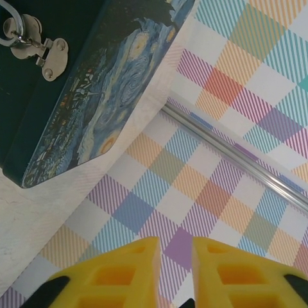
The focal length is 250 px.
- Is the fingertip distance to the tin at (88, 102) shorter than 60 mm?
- no
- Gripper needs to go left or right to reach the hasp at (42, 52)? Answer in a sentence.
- I'd say left.
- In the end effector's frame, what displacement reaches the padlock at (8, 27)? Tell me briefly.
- Roughly 85 mm left, 75 mm up and 75 mm forward.
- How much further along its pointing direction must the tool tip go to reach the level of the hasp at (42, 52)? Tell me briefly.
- 70 mm forward.
